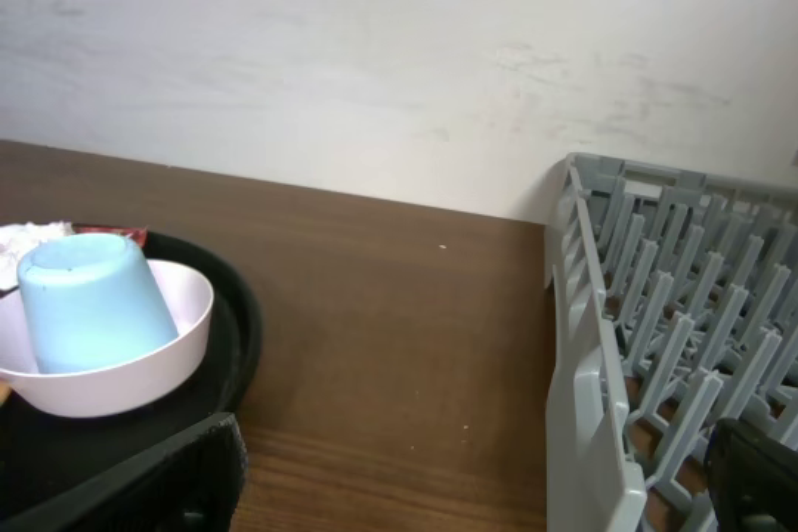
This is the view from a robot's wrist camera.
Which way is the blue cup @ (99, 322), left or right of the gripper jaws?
Left

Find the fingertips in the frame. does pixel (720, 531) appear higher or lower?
Lower

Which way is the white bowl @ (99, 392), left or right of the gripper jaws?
Left

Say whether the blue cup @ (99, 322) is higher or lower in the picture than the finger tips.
Higher

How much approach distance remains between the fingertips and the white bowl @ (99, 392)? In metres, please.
Roughly 0.138 m

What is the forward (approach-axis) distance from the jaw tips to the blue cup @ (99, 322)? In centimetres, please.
Roughly 15.2 cm

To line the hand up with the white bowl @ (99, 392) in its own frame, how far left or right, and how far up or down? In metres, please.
0.207 m left, 0.104 m down

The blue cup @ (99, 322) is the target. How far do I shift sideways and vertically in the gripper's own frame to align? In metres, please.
0.205 m left, 0.067 m down

